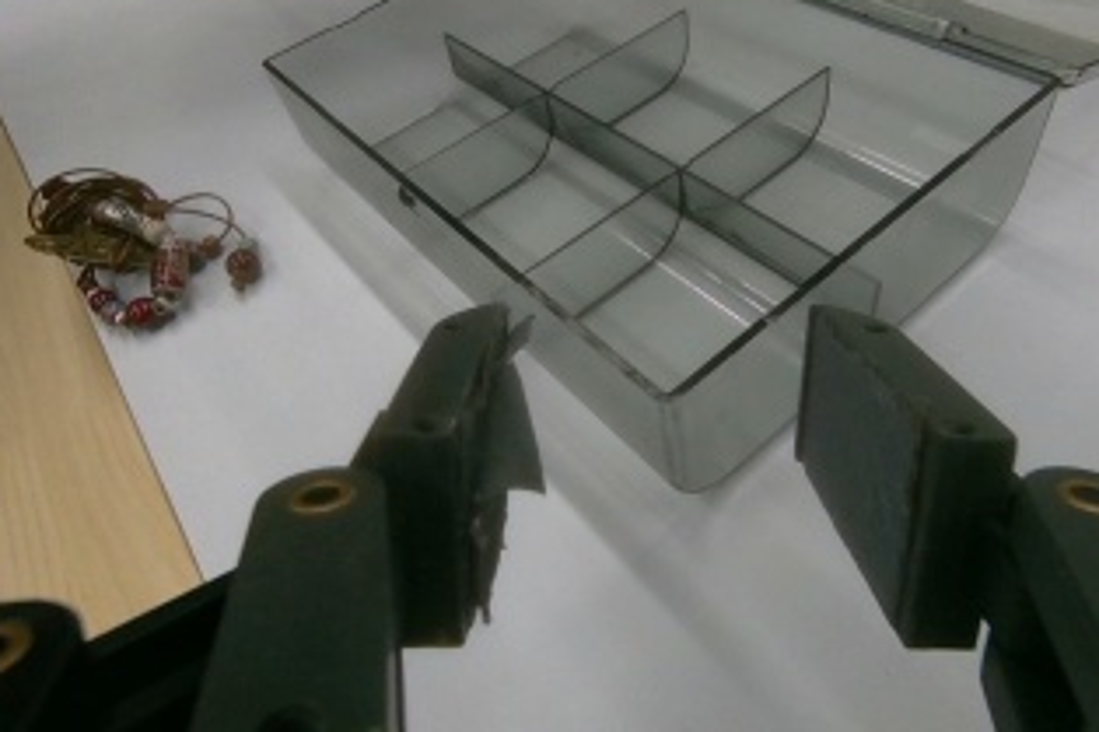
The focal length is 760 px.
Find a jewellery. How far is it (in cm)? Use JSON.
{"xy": [99, 215], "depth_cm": 24.2}
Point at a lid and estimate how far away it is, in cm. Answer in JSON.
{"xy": [1065, 22], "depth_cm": 25.9}
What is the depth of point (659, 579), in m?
0.156
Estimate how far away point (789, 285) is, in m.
0.195
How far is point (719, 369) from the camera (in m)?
0.132
